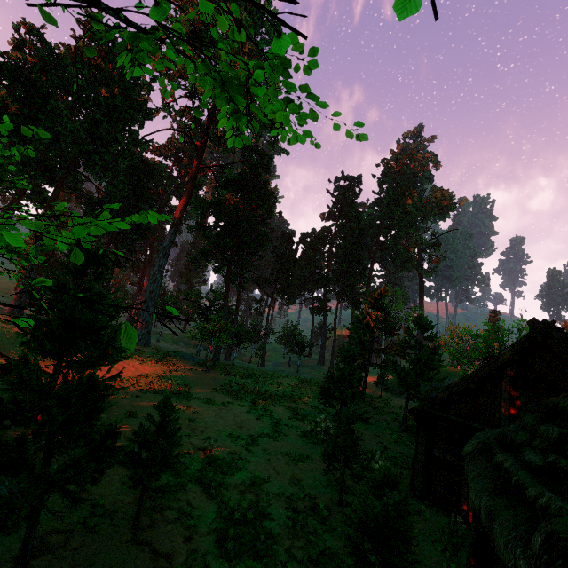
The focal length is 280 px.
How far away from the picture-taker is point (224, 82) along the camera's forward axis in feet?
20.2

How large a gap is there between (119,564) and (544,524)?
30.1ft

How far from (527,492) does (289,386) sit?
2455 cm

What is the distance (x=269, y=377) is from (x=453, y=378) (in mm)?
23532

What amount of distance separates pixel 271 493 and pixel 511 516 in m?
9.01

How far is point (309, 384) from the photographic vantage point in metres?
31.5

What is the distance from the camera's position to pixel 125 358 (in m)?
18.7

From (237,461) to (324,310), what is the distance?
38.9 m

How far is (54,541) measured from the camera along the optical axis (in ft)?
24.4

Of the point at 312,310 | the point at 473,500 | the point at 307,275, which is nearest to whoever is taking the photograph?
the point at 473,500

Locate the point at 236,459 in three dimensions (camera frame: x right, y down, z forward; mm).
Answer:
(-2273, 8390, 13594)

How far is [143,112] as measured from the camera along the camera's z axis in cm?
3672

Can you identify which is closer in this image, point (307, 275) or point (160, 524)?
point (160, 524)

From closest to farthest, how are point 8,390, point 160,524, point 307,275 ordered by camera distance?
1. point 8,390
2. point 160,524
3. point 307,275

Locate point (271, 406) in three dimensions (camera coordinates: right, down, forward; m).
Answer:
(-1.03, 9.81, 22.67)

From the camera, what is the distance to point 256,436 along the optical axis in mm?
16406

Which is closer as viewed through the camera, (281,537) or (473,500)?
(473,500)

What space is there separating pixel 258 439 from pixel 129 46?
45.4 metres

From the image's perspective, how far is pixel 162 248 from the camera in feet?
109

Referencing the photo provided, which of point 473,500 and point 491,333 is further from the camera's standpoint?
point 491,333

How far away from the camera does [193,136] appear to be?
54.7 meters

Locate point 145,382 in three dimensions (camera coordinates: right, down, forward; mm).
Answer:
(-11012, 7775, 22516)

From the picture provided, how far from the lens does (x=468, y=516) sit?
11008 mm
